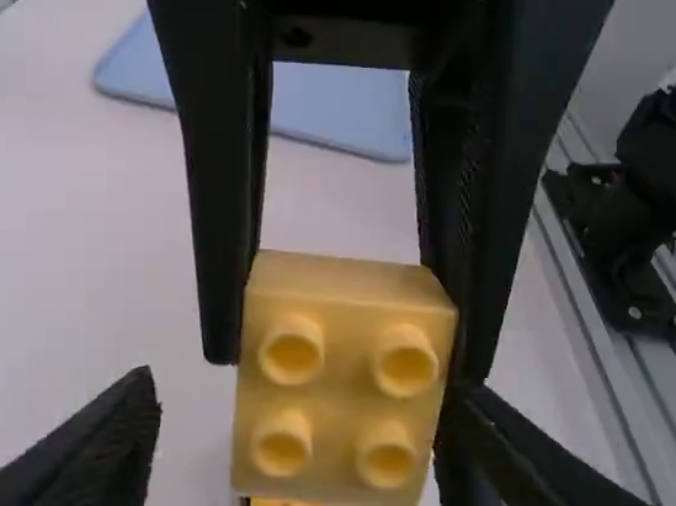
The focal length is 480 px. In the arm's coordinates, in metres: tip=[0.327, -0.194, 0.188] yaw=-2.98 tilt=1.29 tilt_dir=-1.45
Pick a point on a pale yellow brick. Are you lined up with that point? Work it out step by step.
Pale yellow brick: at (346, 397)
Spot straight below the gripper: (295, 389)
Offset right in the picture ≈ 0.005 m
Offset up in the picture ≈ -0.012 m
Picture right, in the arm's axes = (cos(yaw), sin(yaw)) = (cos(-2.98), sin(-2.98)) = (-0.987, -0.161)
Picture up, in the arm's axes = (-sin(yaw), cos(yaw)) = (0.161, -0.987)
Move = offset right × picture right + offset up × picture up = 0.005 × (-0.987, -0.161) + (-0.012) × (0.161, -0.987) = (-0.007, 0.011) m
New position = tip + move = (0.327, -0.194) + (-0.007, 0.011) = (0.320, -0.183) m
Length of the move = √((-0.007)² + 0.011²) = 0.013 m
Lined up (within 0.02 m)? 0.013 < 0.02, so yes
